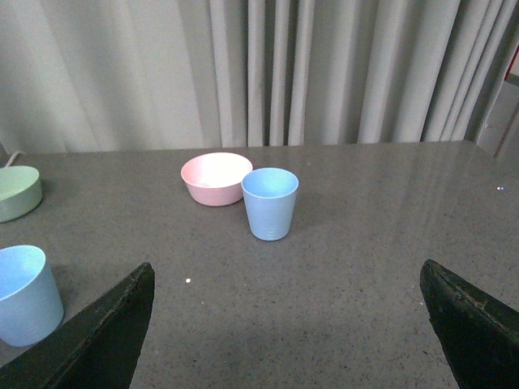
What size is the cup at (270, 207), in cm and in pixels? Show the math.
Real size ~ 10.2 cm
Endpoints: (270, 168), (270, 240)
Size in pixels = 240 - 168 = 72 px
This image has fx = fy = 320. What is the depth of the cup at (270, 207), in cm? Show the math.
Distance = focal length * real size / size in pixels = 320 * 10.2 / 72 = 45.3 cm
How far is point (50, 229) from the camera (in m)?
0.484
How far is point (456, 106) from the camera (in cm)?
67.0
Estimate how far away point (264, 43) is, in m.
0.598
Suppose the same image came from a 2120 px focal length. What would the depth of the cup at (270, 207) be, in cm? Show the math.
Distance = focal length * real size / size in pixels = 2120 * 10.2 / 72 = 300.3 cm
